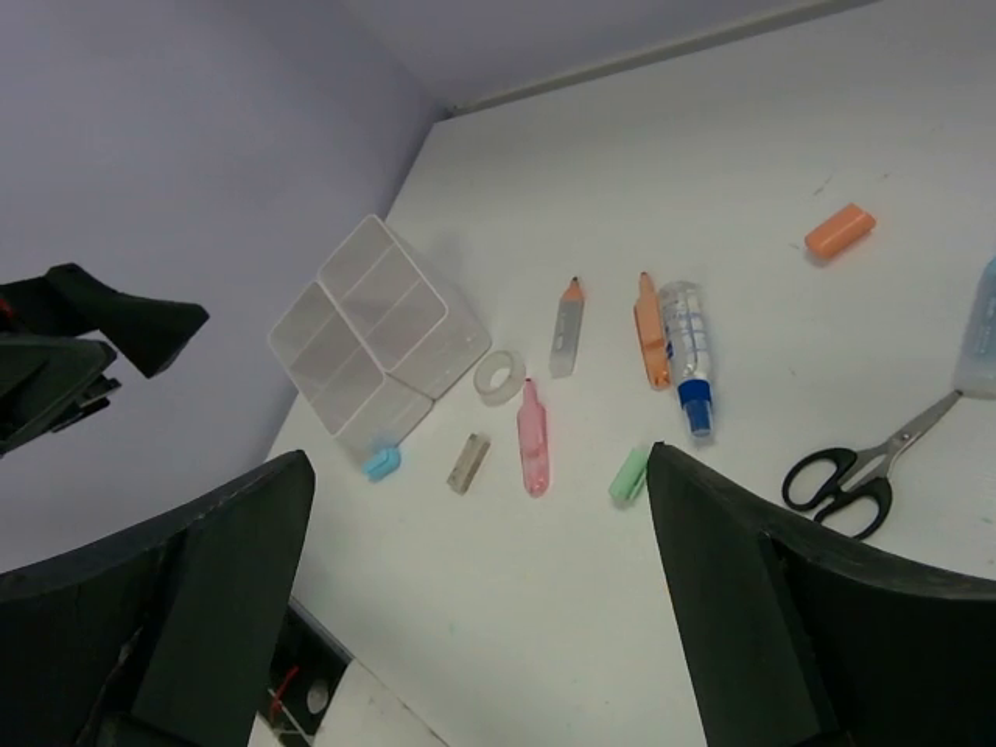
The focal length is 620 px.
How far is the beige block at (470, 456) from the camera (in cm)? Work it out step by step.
True size ≈ 6.1 cm
Edges: (454, 491), (482, 434)
Size in the image = √((482 − 454)² + (491 − 434)²) = 64 px
Depth = focal length × true size ÷ size in the image = 620 × 6.1 ÷ 64 = 59.1 cm
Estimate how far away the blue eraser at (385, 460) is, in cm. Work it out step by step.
True size ≈ 4.8 cm
Edges: (364, 475), (400, 451)
Size in the image = √((400 − 364)² + (475 − 451)²) = 43 px
Depth = focal length × true size ÷ size in the image = 620 × 4.8 ÷ 43 = 69.2 cm
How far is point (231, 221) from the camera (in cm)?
82.0
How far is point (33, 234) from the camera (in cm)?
68.3
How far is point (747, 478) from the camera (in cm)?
41.3
